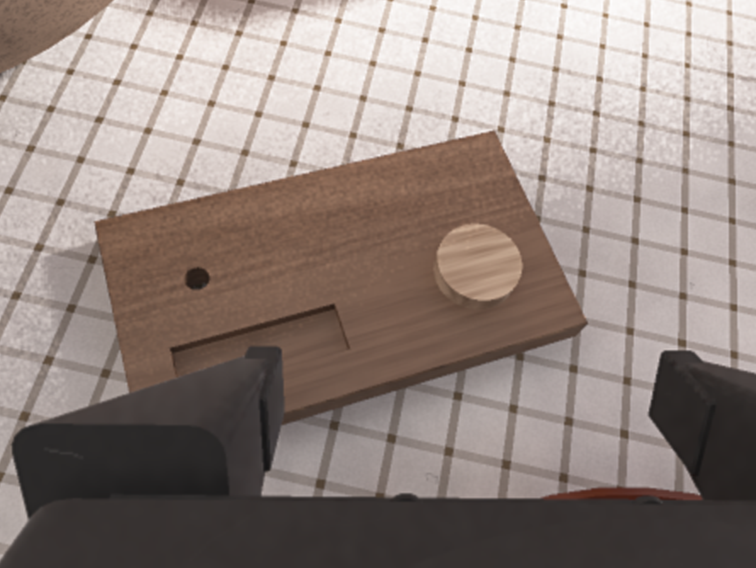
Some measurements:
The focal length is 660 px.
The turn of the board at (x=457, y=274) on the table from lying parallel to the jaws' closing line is 19°.
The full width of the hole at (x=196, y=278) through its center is 0.7 centimeters.
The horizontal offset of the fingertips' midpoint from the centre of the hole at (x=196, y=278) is 7.5 centimeters.
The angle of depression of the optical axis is 64°.
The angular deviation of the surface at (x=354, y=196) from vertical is 90°.
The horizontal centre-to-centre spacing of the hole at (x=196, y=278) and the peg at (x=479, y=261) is 7.6 centimeters.
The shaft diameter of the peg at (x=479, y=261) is 2.3 centimeters.
